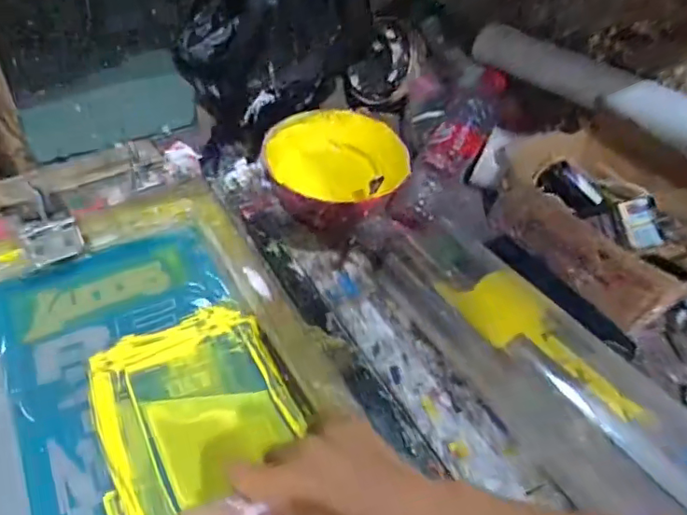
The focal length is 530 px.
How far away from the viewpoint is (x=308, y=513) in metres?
0.305

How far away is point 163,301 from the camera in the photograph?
22.09 inches

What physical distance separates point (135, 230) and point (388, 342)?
1.041 ft

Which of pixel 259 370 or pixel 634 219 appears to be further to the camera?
pixel 634 219

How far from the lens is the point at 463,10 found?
0.795 meters

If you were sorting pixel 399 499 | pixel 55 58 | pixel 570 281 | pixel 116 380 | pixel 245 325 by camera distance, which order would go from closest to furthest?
pixel 399 499 → pixel 116 380 → pixel 245 325 → pixel 570 281 → pixel 55 58

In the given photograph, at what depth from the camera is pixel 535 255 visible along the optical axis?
671 mm

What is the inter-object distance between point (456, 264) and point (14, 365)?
0.497 metres

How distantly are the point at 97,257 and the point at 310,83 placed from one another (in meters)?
0.384

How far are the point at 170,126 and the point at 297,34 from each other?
307 mm

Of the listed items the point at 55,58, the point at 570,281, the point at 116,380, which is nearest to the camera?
the point at 116,380

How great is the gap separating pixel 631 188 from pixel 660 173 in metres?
0.033

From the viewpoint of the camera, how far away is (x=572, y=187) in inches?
27.68

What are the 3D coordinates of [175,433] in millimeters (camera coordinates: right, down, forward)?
(-155, 161, 464)

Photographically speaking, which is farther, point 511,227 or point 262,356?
point 511,227

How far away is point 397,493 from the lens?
0.326 m

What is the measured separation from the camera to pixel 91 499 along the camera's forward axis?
416mm

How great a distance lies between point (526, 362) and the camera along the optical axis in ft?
1.968

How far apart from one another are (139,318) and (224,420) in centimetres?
15.1

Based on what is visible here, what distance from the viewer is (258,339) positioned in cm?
54.3

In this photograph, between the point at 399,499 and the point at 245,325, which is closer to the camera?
the point at 399,499

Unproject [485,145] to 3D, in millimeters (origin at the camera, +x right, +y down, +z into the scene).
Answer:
(172, -142, 721)

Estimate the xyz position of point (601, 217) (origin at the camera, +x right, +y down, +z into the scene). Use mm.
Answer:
(287, -45, 679)
